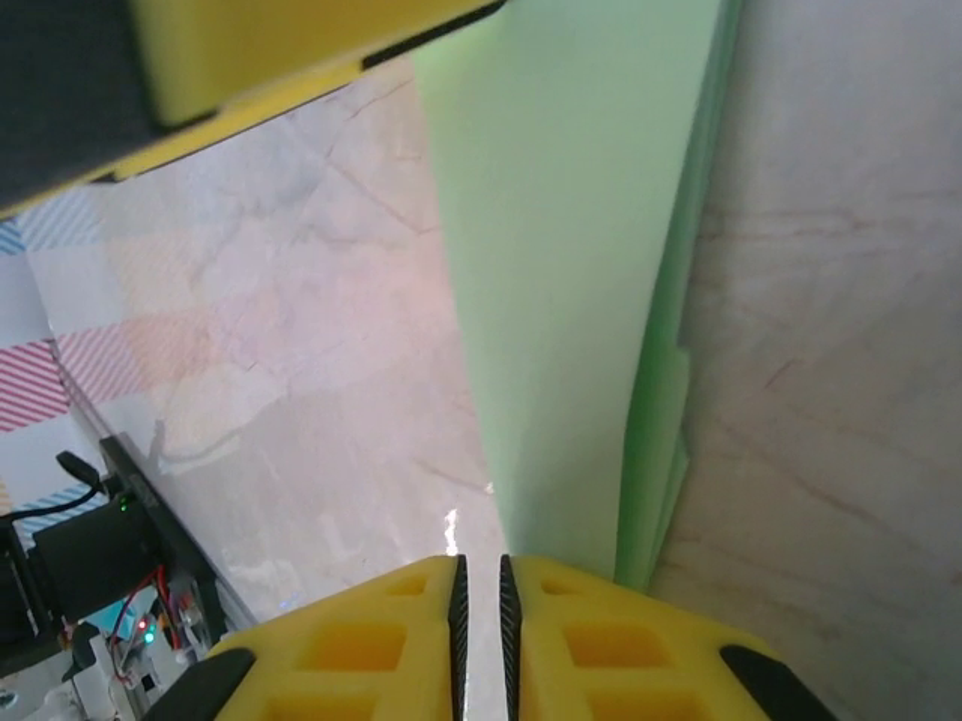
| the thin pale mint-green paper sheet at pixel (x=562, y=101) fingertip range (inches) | 3 |
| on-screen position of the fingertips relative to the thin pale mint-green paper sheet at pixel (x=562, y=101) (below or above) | below |
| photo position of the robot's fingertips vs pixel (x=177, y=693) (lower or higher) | higher |
